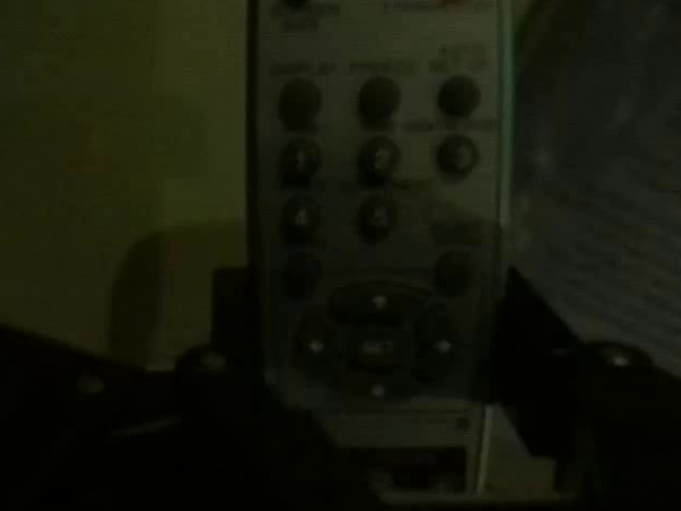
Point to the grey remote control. <377, 152>
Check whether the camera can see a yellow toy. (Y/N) N
